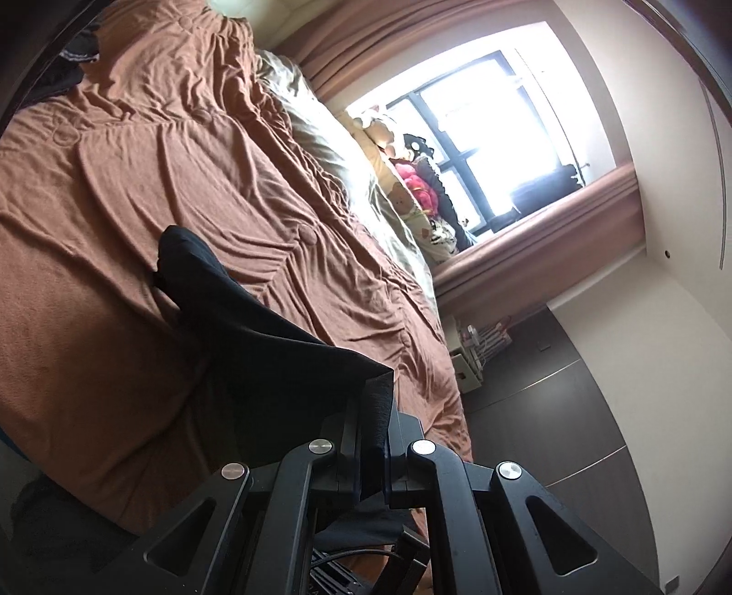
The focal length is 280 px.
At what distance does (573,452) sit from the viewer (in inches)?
42.76

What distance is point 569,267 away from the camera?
1637 millimetres

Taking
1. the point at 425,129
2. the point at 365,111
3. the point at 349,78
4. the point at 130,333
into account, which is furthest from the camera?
the point at 425,129

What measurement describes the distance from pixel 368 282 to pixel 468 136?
7.102ft

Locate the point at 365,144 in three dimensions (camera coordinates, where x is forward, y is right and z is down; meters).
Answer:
(1.383, -0.006, -0.968)

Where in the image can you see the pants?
[256, 330]

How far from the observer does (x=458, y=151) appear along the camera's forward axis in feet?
6.842

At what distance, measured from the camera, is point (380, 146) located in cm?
143.3

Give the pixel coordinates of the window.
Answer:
(494,128)

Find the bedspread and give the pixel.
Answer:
(137, 183)

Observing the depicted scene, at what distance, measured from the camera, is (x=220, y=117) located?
18.64 inches

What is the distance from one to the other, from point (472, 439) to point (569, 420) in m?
0.634

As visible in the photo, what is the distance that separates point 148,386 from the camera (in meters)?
0.189

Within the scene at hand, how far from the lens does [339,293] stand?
0.605 metres

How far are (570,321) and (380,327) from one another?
1739 millimetres

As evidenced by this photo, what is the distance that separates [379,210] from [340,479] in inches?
53.23

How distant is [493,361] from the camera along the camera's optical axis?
189.4 cm

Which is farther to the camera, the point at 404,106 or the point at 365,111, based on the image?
the point at 404,106

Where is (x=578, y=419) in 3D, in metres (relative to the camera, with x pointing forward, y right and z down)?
(1.191, 1.207, 0.583)

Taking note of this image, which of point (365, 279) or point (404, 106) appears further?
point (404, 106)
